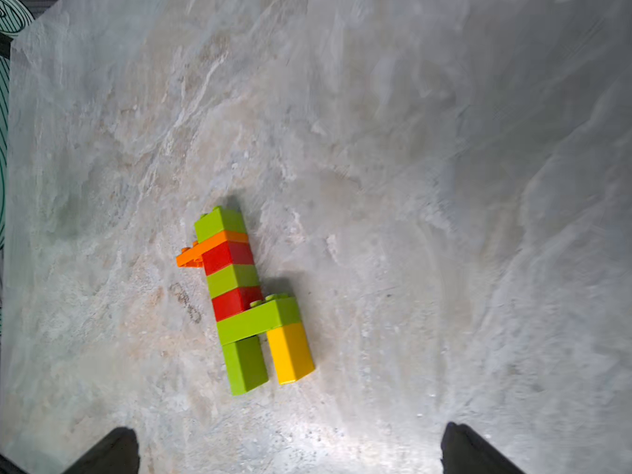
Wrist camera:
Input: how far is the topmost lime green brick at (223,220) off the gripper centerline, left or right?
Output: 5.3cm to the left.
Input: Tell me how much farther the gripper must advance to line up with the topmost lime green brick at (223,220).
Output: 19.1cm.
